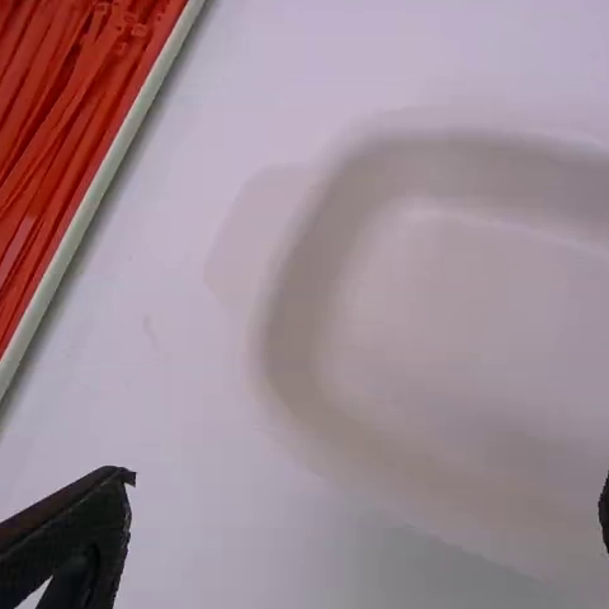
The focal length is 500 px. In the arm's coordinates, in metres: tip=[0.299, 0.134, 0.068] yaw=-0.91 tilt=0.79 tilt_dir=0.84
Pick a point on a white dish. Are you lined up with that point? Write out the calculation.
White dish: at (506, 314)
Where the gripper would land if lowered vertically: (416, 485)
Gap right in the image ≈ 0.038 m
Gap up in the image ≈ 0.065 m
Image right, in the arm's axes = (cos(yaw), sin(yaw)) = (cos(-0.91), sin(-0.91)) = (0.614, -0.790)
Image up, in the arm's axes = (-sin(yaw), cos(yaw)) = (0.790, 0.614)
Move = gap right × image right + gap up × image up = 0.038 × (0.614, -0.790) + 0.065 × (0.790, 0.614) = (0.075, 0.010) m
New position = tip + move = (0.299, 0.134) + (0.075, 0.010) = (0.374, 0.144) m
Length of the move = √(0.075² + 0.010²) = 0.076 m
Lined up (within 0.02 m)? 0.076 ≥ 0.02, so no
